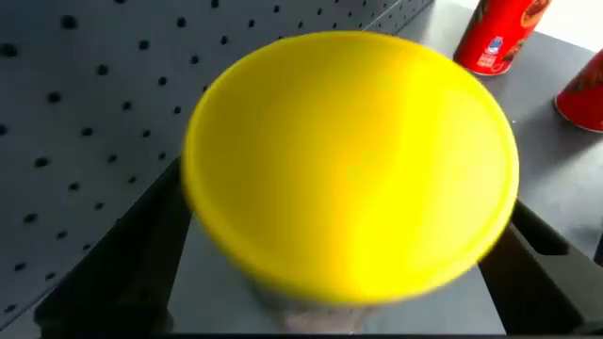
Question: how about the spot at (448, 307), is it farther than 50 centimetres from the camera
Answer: no

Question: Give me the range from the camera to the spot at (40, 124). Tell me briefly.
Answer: Roughly 15.9 centimetres.

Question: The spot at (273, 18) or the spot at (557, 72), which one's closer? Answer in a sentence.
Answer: The closer one is the spot at (273, 18).

